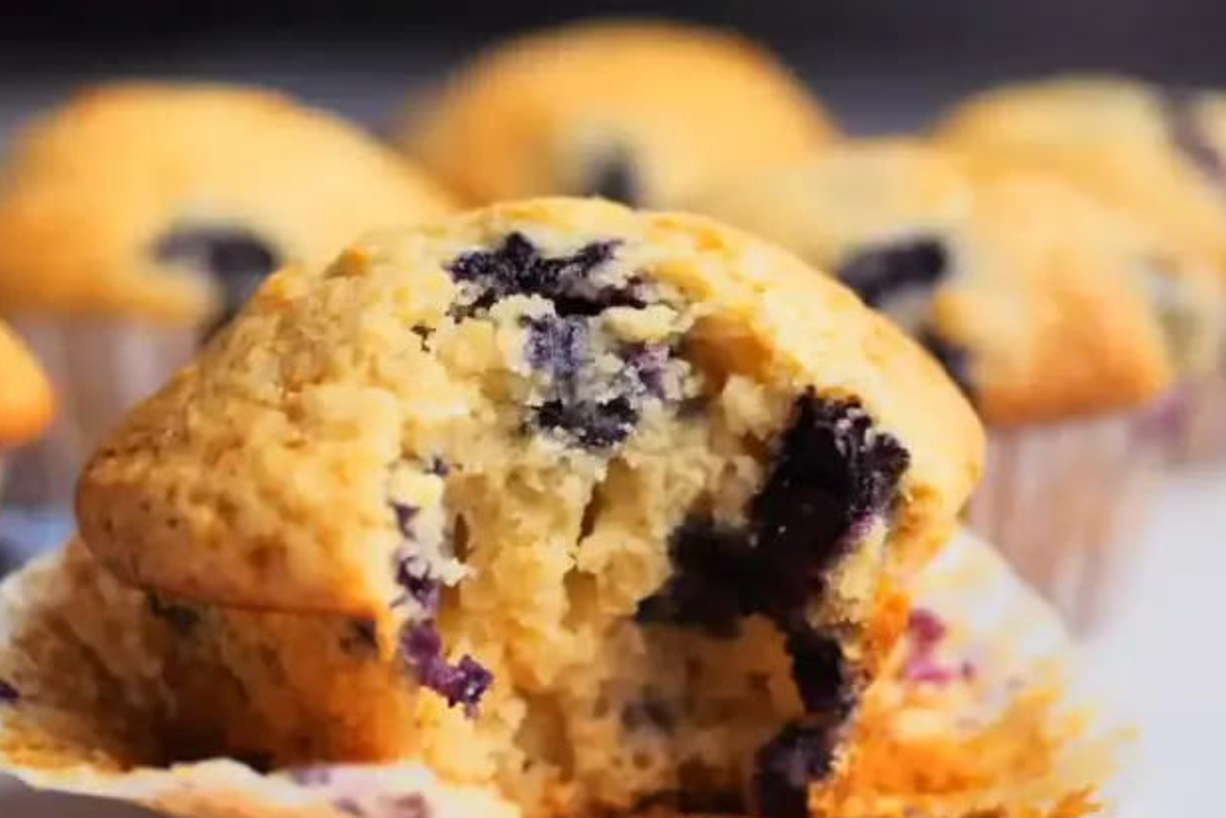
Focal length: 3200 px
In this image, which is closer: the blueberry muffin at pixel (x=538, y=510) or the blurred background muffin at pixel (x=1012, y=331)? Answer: blueberry muffin
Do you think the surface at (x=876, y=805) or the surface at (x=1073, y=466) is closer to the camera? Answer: surface at (x=876, y=805)
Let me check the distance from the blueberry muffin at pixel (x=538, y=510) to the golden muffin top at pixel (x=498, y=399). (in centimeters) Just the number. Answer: 1.0
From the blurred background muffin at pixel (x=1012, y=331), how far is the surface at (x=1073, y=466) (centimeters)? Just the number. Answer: 2.0
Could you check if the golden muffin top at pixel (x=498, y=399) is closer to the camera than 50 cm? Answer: Yes.
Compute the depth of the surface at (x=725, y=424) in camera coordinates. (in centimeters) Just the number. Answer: 26.0
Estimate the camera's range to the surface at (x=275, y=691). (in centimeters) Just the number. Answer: 26.1
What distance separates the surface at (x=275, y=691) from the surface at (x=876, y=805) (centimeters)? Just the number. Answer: 5.2
